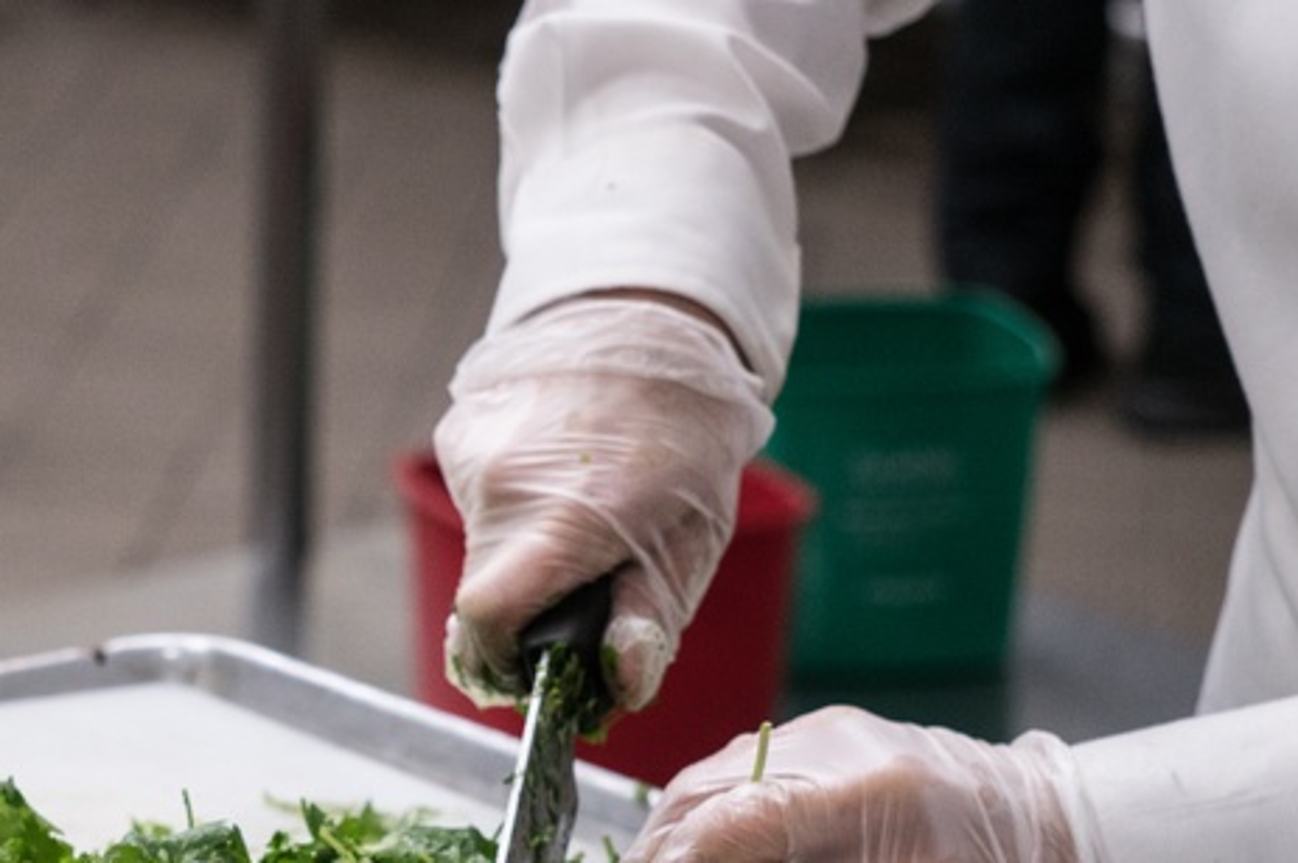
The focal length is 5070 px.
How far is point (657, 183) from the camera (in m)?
1.542
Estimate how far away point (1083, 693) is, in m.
2.475
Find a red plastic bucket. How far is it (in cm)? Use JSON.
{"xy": [707, 648], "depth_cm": 221.3}
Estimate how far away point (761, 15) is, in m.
1.593
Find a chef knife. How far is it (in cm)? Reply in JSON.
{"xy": [528, 839], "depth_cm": 138.0}
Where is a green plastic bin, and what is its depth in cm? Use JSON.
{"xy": [912, 480], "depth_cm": 241.9}
